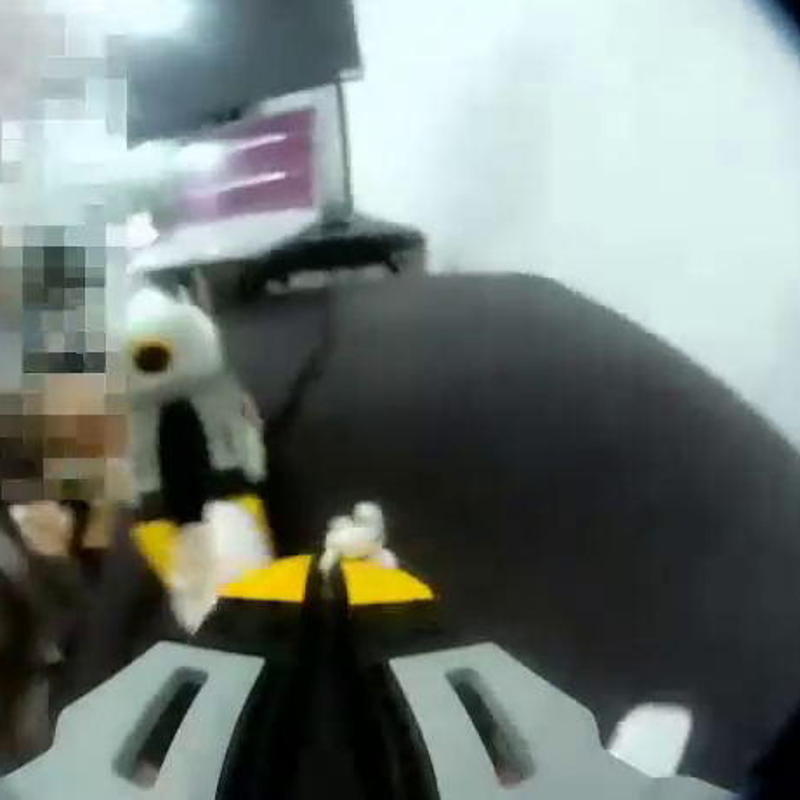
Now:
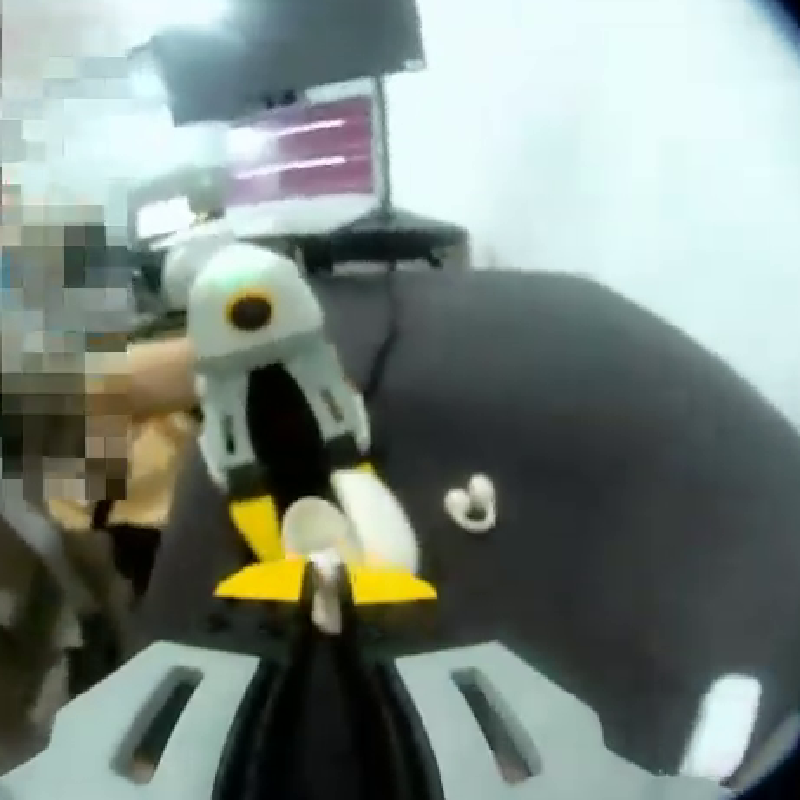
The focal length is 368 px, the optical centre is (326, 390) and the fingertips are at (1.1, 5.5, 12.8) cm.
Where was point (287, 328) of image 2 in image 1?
[187, 370]
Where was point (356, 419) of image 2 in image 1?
[248, 450]
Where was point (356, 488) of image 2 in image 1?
[230, 519]
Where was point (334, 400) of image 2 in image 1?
[230, 432]
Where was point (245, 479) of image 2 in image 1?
[153, 506]
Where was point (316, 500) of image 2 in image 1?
[204, 528]
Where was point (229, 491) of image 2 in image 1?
[142, 516]
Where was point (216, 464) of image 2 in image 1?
[135, 492]
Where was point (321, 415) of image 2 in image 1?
[217, 448]
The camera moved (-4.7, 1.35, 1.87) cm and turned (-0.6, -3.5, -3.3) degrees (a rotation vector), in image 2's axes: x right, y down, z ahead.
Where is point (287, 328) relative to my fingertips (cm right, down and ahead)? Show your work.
Same point in image 1: (187, 370)
Lens distortion: too large to triangulate
Estimated depth ~ 19.3 cm
Right of the camera = (x - centre x) * depth / focal length = (287 - 326) * 19.3 / 368 = -2.0 cm
Down from the camera = (y - centre y) * depth / focal length = (328 - 390) * 19.3 / 368 = -3.3 cm
Offset = (right, down, depth) - fingertips = (-2.0, -3.3, 19.3) - (1.1, 5.5, 12.8) = (-3.1, -8.8, 6.5) cm
Between the fingers? no
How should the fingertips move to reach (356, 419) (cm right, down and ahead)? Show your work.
Same point in image 1: (248, 450)
Lens distortion: small
Without the rotation = (248, 450) rotated by (0.6, 3.5, 3.3) degrees = (268, 442)
Parallax in x = 268 - 356 = -88 px
Pixels from centre = 268 - 326 = -58 px
Depth = (focal length * move right - pixels from centre * move ahead) / parallax = (368 * (-4.7) - (-58) * 1.87) / (-88) = (-1729.6 - (-108.46)) / (-88) = -1621.14 / (-88) = 18.4 cm
Right of the camera = (x - centre x) * depth / focal length = (356 - 326) * 18.4 / 368 = 1.5 cm
Down from the camera = (y - centre y) * depth / focal length = (419 - 390) * 18.4 / 368 = 1.4 cm
Offset = (right, down, depth) - fingertips = (1.5, 1.4, 18.4) - (1.1, 5.5, 12.8) = (0.4, -4.1, 5.6) cm
Between the fingers? no
